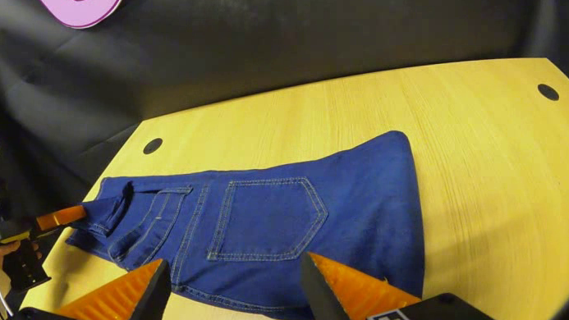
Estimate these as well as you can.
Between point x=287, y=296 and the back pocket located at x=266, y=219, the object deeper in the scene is the back pocket located at x=266, y=219.
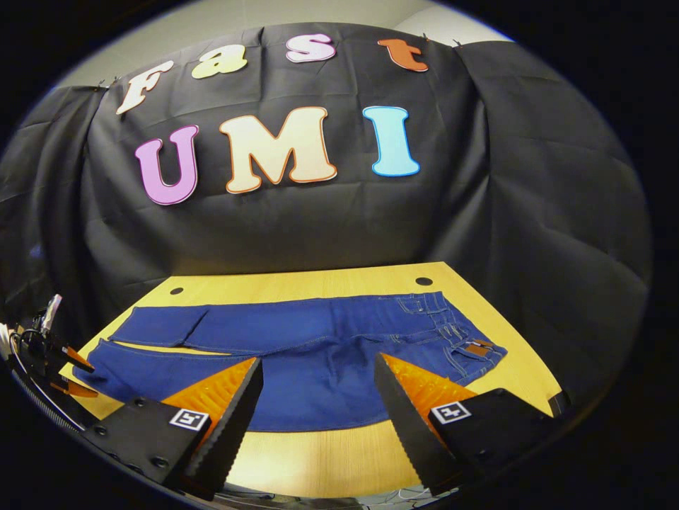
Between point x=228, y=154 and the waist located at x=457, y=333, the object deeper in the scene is point x=228, y=154.
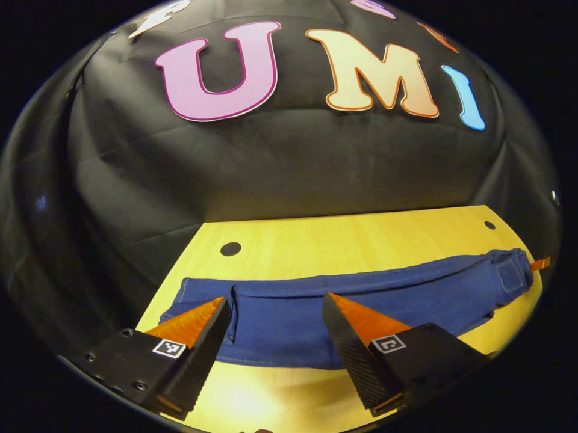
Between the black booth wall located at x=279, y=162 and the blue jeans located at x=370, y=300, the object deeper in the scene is the black booth wall.
